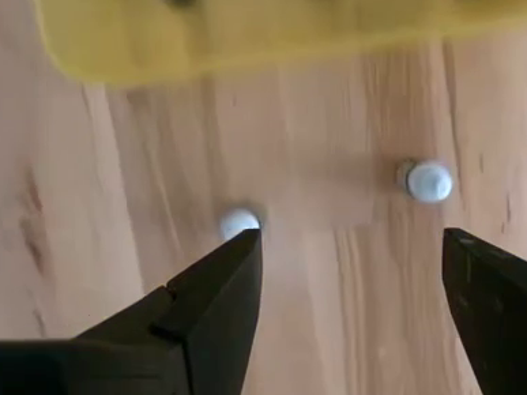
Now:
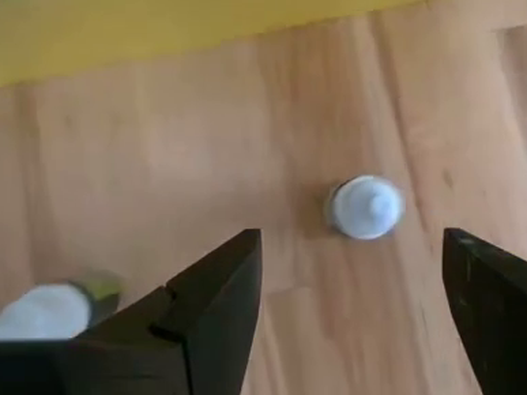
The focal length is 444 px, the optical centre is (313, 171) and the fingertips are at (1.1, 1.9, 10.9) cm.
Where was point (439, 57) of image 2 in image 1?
[487, 76]
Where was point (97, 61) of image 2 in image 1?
[257, 67]
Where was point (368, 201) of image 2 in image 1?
[433, 183]
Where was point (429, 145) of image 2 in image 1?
[472, 136]
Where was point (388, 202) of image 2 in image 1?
[445, 185]
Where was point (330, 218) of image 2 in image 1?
[399, 180]
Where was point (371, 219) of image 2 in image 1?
[431, 192]
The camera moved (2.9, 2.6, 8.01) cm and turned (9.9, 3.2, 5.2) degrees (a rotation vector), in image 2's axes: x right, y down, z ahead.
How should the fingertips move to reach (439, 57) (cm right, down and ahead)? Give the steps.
In image 1: (487, 76)
Lens distortion: small
Without the rotation = (487, 76) rotated by (-9.9, -3.2, -5.2) degrees = (450, 142)
Parallax in y = 142 - 57 = 85 px
Pixels from centre = 142 - 171 = -29 px
Depth = (focal length * move down - pixels from centre * move ahead) / parallax = (444 * 2.6 - (-29) * 8.01) / 85 = (1154.4 - (-232.29)) / 85 = 1386.69 / 85 = 16.3 cm
Right of the camera = (x - centre x) * depth / focal length = (439 - 313) * 16.3 / 444 = 4.6 cm
Down from the camera = (y - centre y) * depth / focal length = (57 - 171) * 16.3 / 444 = -4.2 cm
Offset = (right, down, depth) - fingertips = (4.6, -4.2, 16.3) - (1.1, 1.9, 10.9) = (3.5, -6.1, 5.4) cm
Would closing now pinch that exact spot? no
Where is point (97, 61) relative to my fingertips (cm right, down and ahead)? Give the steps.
In image 1: (257, 67)
Lens distortion: small
Without the rotation = (257, 67) rotated by (-9.9, -3.2, -5.2) degrees = (228, 151)
Parallax in x = 228 - 97 = 131 px
Pixels from centre = 228 - 313 = -85 px
Depth = (focal length * move right - pixels from centre * move ahead) / parallax = (444 * 2.9 - (-85) * 8.01) / 131 = (1287.6 - (-680.85)) / 131 = 1968.45 / 131 = 15.0 cm
Right of the camera = (x - centre x) * depth / focal length = (97 - 313) * 15.0 / 444 = -7.3 cm
Down from the camera = (y - centre y) * depth / focal length = (61 - 171) * 15.0 / 444 = -3.7 cm
Offset = (right, down, depth) - fingertips = (-7.3, -3.7, 15.0) - (1.1, 1.9, 10.9) = (-8.4, -5.6, 4.1) cm
Would closing now pinch that exact spot? no
